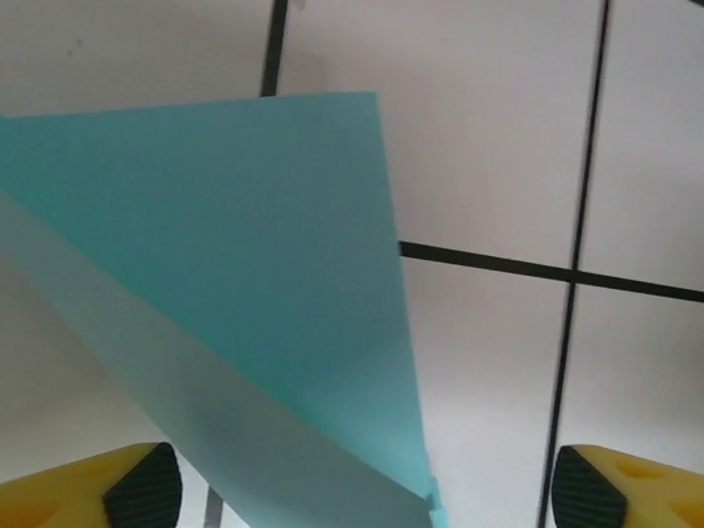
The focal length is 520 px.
From the camera's point of view, how much farther is the surface at (692, 40) than the folded paper plane at (243, 314)?
roughly 0.057m

From this vantage point, how far off is the surface at (606, 411)?
roughly 0.165m

Guess how far the surface at (585, 234) is from the lens.
roughly 0.161m

What is the true 3D distance from the surface at (585, 234) to the folded paper plane at (243, 314)?
roughly 0.108m

